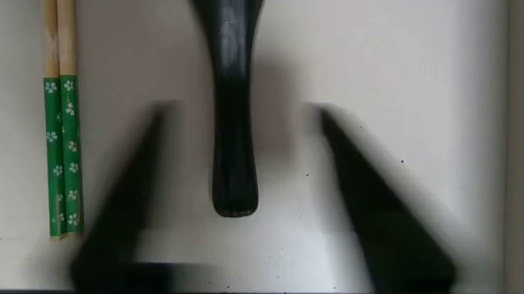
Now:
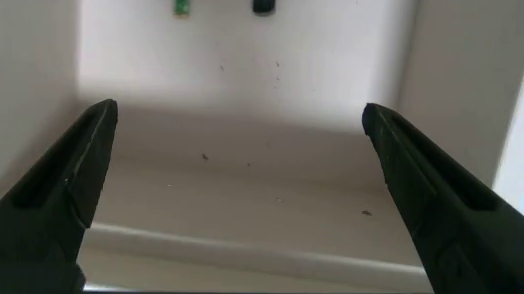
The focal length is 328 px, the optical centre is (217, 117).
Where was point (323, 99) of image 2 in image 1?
out of view
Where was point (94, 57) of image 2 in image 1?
out of view
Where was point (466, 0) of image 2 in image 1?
out of view
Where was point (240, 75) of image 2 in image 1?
out of view
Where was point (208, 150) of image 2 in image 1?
out of view
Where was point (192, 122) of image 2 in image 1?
out of view
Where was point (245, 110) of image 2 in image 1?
out of view
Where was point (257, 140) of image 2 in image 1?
out of view
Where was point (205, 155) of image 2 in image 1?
out of view
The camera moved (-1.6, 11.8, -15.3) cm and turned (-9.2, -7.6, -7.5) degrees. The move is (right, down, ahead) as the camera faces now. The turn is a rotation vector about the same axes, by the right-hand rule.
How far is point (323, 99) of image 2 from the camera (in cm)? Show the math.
In image 1: out of view, so can't triangulate
Depth by eye ~ 33.3 cm
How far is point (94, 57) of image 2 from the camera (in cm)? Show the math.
In image 1: out of view, so can't triangulate
Depth by eye ~ 34.1 cm
